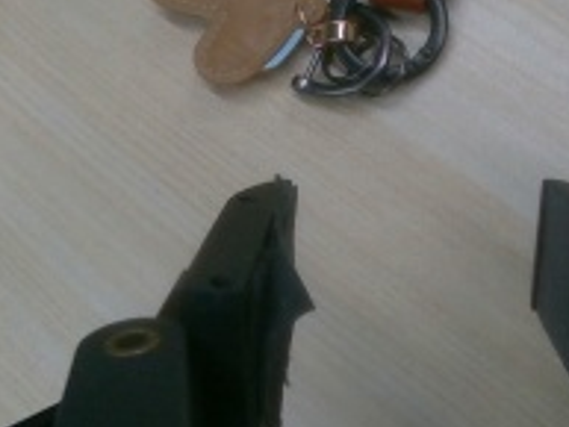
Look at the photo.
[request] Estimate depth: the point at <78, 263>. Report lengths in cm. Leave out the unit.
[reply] 17.3
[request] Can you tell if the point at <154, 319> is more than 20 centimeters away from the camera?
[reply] No
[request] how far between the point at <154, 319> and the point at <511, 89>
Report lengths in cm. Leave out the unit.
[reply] 9.9
